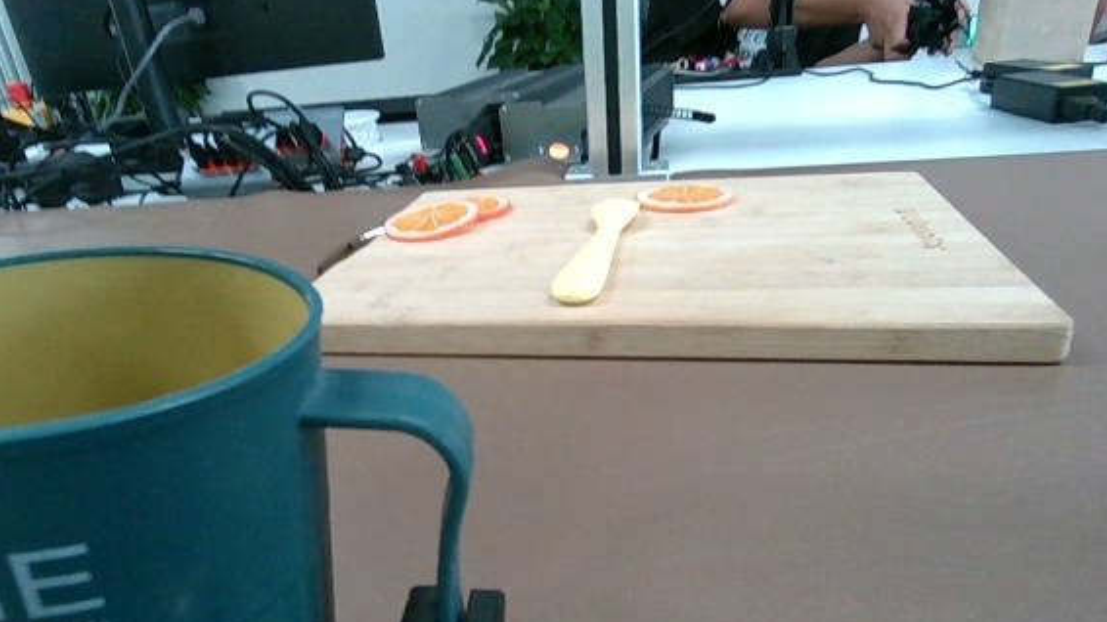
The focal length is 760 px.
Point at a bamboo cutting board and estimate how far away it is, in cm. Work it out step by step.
Location: (820, 268)
Edges: (347, 260), (1016, 268)
Size in the image = √((1016 - 347)² + (268 - 260)²) = 669 px
Actual size ≈ 32.2 cm
Depth = focal length × actual size / size in the image = 760 × 32.2 / 669 = 36.6 cm
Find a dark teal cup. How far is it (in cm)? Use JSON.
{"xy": [102, 544], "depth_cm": 9.4}
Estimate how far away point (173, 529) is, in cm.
9.8
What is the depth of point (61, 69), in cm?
96.0
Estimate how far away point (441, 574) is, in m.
0.139
